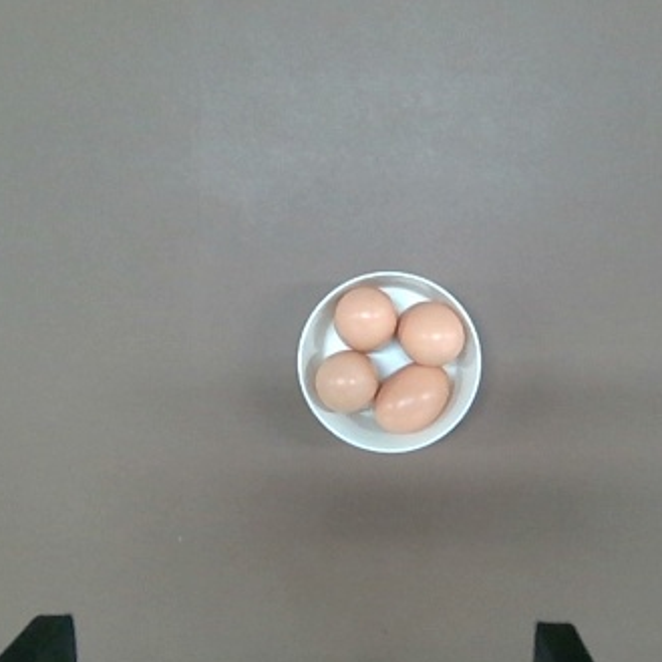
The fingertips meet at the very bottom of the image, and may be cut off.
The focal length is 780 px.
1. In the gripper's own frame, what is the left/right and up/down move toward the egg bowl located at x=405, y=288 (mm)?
Right: 43 mm and up: 61 mm.
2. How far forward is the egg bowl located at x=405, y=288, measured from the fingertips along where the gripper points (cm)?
36.8 cm.
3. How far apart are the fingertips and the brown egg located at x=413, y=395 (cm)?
34.4 cm.
